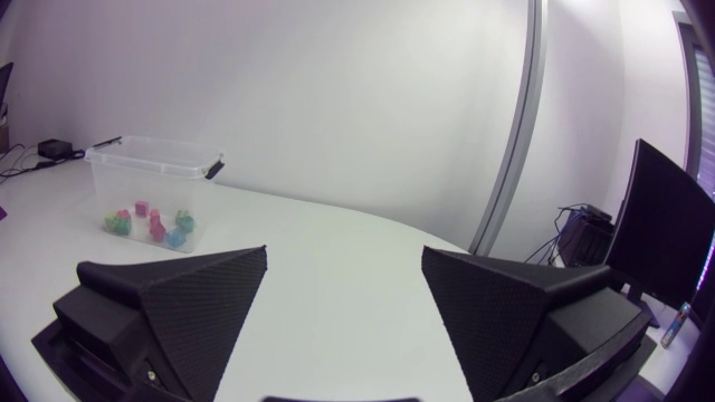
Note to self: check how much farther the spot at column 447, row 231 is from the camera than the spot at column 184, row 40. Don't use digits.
Thirty-four centimetres
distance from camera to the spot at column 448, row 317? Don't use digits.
Eight centimetres
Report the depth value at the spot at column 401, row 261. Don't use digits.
Fifty-eight centimetres
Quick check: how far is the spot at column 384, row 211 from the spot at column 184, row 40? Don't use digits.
Ninety-one centimetres
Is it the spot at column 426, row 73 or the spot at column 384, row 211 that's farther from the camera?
The spot at column 384, row 211
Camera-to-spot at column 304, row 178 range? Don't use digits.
Eighty-one centimetres
